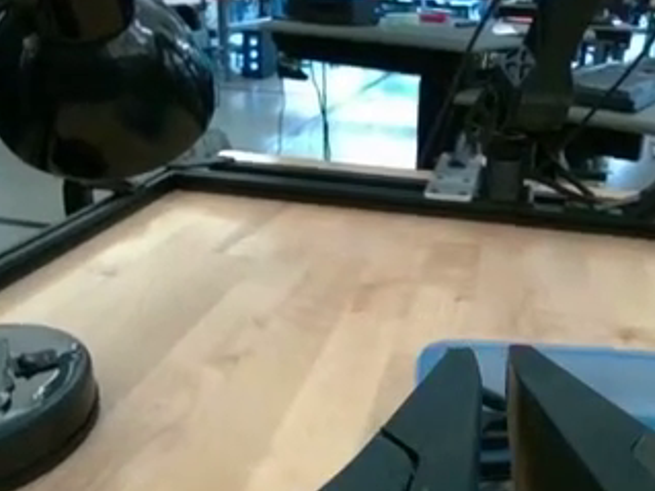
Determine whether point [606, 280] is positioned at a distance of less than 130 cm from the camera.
Yes

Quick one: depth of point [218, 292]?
54.9 cm

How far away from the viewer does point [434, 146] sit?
103.0 cm

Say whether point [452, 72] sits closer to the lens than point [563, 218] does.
No

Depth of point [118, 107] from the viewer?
40.7 cm

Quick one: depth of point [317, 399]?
41.0 cm

